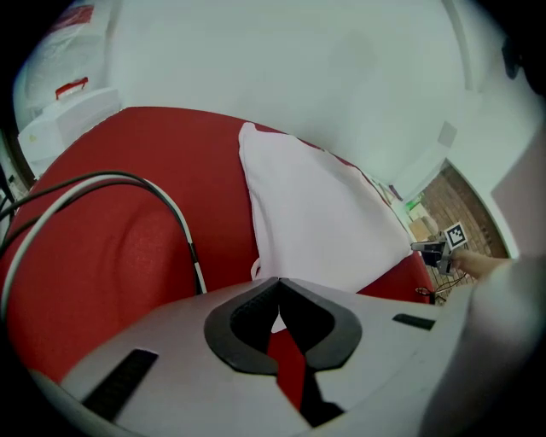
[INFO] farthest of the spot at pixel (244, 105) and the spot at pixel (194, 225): the spot at pixel (244, 105)
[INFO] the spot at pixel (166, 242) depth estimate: 100 mm
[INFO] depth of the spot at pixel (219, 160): 205 mm
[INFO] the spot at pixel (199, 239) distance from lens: 117 mm
